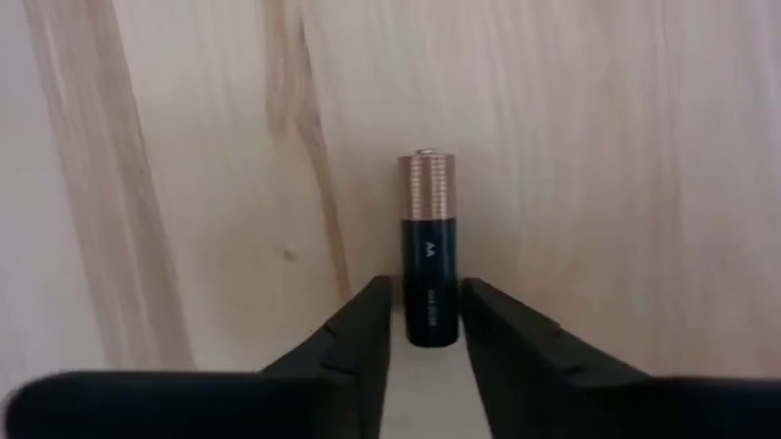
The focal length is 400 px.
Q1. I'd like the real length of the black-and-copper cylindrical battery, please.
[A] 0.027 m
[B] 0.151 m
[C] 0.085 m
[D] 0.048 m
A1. D

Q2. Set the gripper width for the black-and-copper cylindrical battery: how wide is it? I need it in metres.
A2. 0.013 m.

